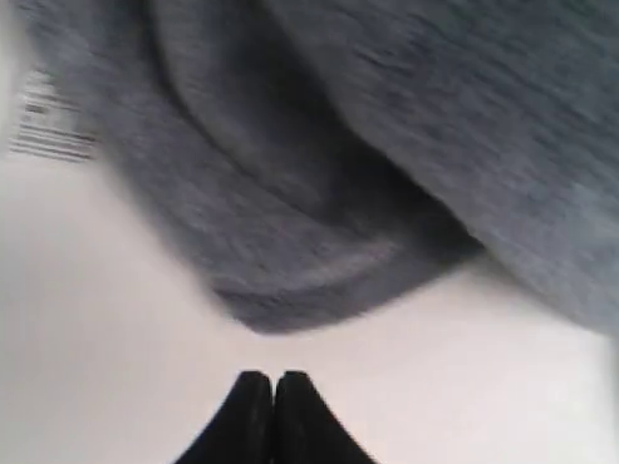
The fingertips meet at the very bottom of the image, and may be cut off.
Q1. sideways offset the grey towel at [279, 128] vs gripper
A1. right by 3 millimetres

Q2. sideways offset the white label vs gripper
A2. left by 70 millimetres

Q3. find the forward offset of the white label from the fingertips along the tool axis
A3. 104 millimetres

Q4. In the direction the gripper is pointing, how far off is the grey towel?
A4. 65 millimetres

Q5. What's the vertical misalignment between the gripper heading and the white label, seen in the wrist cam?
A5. up by 48 millimetres

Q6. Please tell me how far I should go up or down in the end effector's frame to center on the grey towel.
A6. up by 53 millimetres

